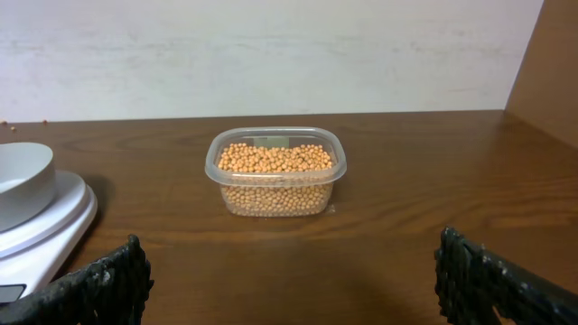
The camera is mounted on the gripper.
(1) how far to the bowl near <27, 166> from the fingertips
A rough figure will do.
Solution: The gap between the jaw tips and the bowl near <27, 166> is about 379 mm.
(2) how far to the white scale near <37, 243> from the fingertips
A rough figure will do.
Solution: The gap between the jaw tips and the white scale is about 312 mm.
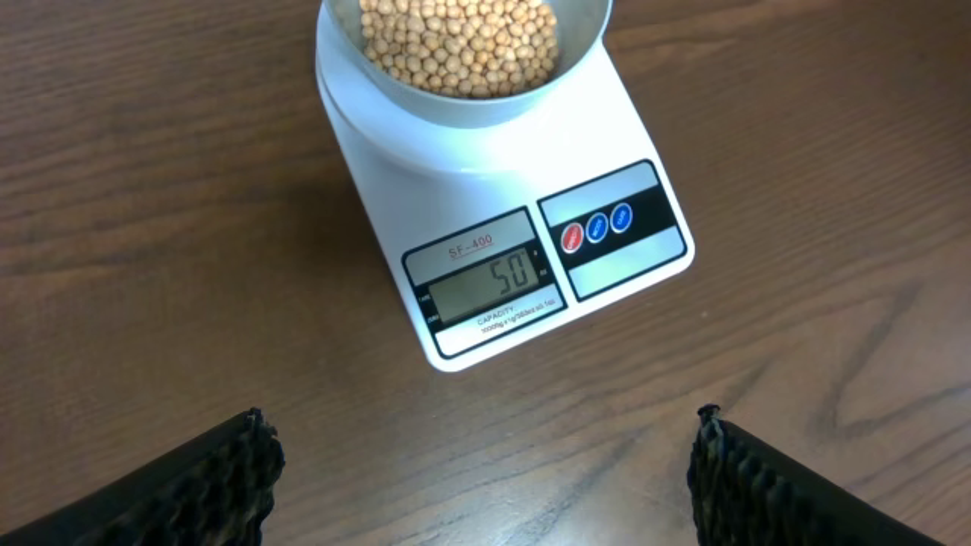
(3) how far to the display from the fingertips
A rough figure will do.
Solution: The gap between the jaw tips and the display is about 150 mm.
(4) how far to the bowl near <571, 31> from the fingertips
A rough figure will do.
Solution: The gap between the jaw tips and the bowl is about 202 mm.
